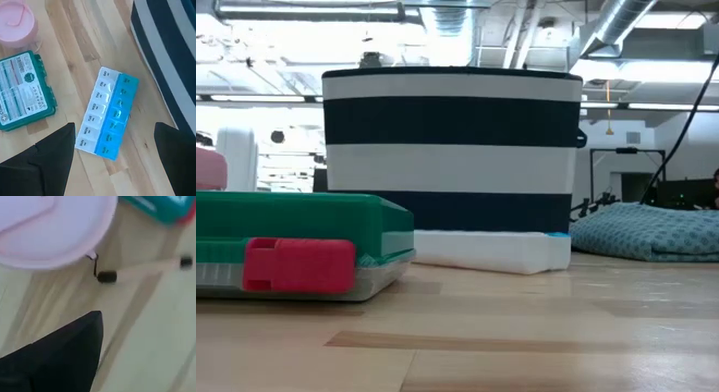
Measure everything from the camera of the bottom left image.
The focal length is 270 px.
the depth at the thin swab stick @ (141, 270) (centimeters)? Approx. 25.0 centimeters.
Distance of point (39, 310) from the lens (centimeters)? Approx. 24.0 centimeters.
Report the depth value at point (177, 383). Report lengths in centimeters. Approx. 27.1 centimeters.
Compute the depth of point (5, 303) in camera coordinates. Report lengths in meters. Approx. 0.235 meters.
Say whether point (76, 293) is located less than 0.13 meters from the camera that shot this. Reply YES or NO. NO.
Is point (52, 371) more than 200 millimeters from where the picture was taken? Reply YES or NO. NO.
